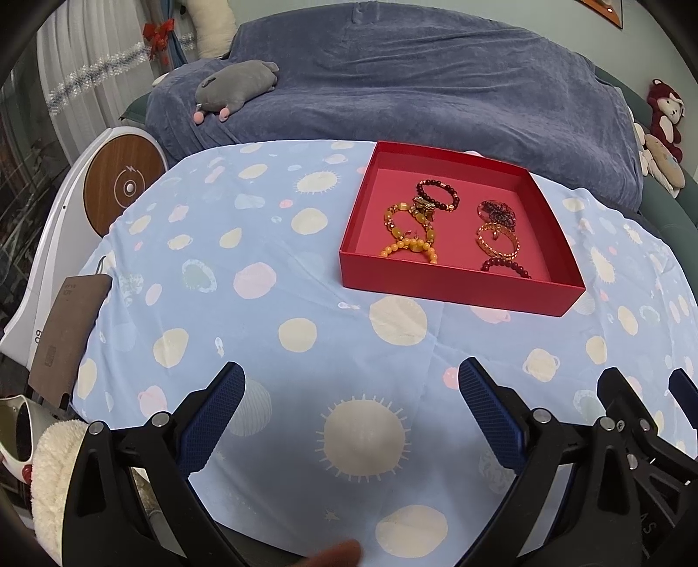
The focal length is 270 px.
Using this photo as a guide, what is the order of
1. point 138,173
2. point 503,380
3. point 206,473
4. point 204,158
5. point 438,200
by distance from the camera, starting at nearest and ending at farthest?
point 206,473, point 503,380, point 438,200, point 204,158, point 138,173

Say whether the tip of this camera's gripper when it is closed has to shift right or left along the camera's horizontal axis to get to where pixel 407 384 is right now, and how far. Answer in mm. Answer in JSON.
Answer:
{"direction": "right", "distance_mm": 46}

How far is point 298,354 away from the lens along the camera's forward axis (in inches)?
8.53

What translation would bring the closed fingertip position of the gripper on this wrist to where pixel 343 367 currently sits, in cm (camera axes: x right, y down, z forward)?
(-0.4, 3.3, 7.8)

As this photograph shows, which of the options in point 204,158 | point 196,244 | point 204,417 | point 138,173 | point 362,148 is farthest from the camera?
point 138,173

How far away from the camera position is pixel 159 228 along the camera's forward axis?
0.342 metres

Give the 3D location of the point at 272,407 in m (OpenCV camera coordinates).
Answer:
(-0.061, 0.097, 0.188)

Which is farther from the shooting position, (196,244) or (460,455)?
(196,244)

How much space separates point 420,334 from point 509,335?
8.8cm

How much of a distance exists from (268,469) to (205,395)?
0.131 m

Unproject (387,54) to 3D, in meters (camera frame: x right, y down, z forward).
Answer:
(0.172, -1.035, 0.878)

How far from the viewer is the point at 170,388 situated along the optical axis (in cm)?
19.2

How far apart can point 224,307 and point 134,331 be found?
0.405 ft

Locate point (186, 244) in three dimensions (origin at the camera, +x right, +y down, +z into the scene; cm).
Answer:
(-21.9, -5.2, 31.1)

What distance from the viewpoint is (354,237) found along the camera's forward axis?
267mm

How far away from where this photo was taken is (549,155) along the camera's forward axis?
68.5 cm

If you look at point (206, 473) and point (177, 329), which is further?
point (177, 329)

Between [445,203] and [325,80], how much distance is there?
3.640 ft

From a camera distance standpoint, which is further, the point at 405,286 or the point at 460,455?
the point at 405,286

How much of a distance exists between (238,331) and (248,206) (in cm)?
19.7

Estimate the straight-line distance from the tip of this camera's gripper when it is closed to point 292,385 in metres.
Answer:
0.095

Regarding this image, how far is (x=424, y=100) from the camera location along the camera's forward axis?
0.800 meters

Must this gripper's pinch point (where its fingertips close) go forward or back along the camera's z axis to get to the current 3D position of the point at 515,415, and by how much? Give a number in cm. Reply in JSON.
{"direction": "back", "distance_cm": 6.7}

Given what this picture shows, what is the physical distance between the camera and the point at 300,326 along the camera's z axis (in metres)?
0.233

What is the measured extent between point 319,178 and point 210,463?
15.26 inches

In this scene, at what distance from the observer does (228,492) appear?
14.2 cm

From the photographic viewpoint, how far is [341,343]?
0.728 ft
